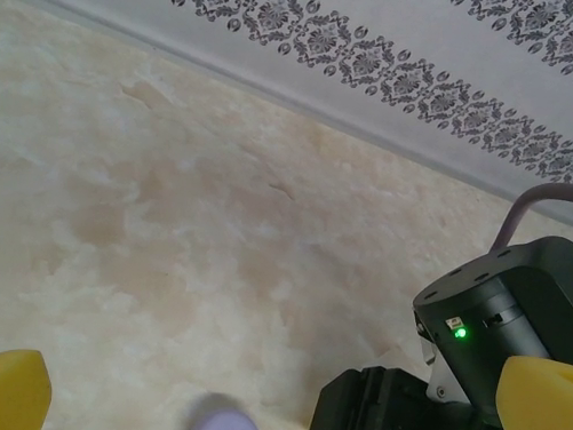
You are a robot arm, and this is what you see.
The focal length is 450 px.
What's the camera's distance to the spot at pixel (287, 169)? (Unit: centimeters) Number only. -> 45.5
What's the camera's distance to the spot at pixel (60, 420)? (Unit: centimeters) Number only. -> 25.3
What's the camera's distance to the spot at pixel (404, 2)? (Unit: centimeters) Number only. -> 44.3
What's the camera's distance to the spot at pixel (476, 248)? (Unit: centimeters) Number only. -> 56.2
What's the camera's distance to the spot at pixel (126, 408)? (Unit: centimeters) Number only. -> 27.4
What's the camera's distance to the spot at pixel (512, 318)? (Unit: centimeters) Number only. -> 18.0
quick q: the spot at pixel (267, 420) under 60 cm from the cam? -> Yep
